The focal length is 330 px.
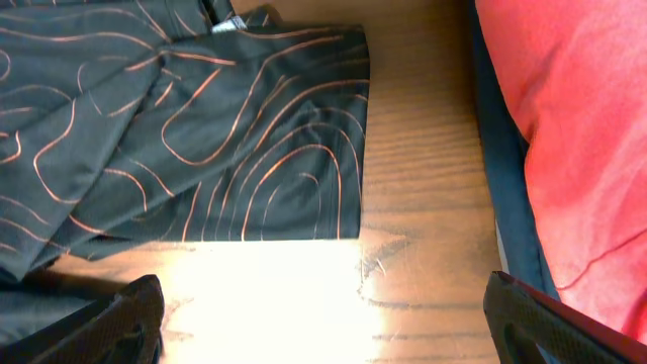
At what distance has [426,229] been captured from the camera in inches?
8.44

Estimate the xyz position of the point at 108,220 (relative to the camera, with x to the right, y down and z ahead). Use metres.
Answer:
(-0.142, 0.027, 0.218)

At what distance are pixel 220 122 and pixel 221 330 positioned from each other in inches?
5.61

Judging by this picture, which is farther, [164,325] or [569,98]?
[164,325]

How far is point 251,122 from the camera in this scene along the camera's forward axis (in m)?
0.207

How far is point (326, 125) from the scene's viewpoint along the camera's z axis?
206mm

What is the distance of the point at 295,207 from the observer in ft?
0.703

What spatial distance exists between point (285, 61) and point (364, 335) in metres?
0.189

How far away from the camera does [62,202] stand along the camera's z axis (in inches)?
8.55

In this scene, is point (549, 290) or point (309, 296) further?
point (309, 296)

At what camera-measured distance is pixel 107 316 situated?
2.84 inches

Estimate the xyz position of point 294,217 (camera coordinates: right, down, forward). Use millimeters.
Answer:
(-17, 24, 215)

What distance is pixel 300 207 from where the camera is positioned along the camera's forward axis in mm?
214

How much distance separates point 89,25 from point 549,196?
284mm

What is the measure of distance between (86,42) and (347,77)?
16.4 cm

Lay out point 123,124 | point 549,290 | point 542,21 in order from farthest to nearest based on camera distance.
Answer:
point 123,124, point 549,290, point 542,21

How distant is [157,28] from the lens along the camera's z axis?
20.0 cm

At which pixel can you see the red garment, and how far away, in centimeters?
(576,131), 16.8 centimeters
